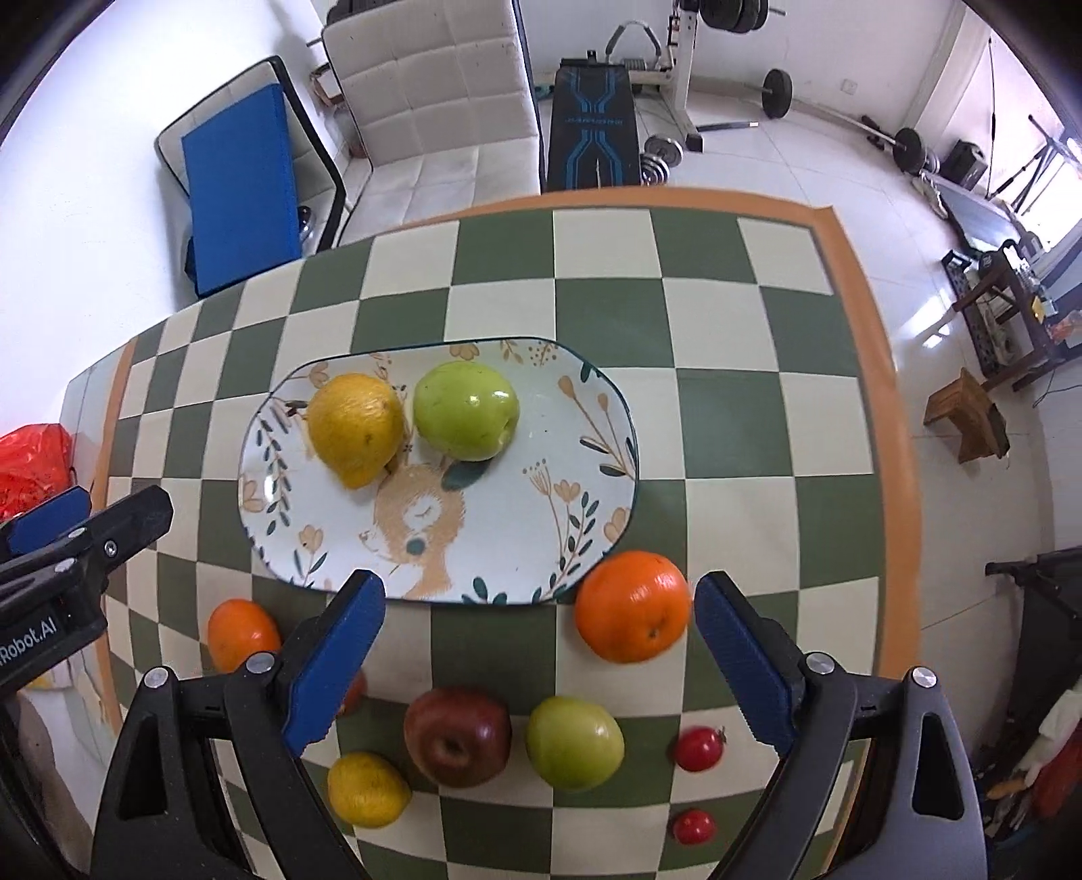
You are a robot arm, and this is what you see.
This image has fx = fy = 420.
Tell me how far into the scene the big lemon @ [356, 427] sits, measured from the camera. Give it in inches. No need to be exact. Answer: 8 in
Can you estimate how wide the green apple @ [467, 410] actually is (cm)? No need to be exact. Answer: 6 cm
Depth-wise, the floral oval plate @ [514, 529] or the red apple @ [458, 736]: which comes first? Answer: The red apple
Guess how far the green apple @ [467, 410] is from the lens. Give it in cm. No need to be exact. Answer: 21 cm
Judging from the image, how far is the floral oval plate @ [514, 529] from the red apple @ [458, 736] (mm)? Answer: 124 mm
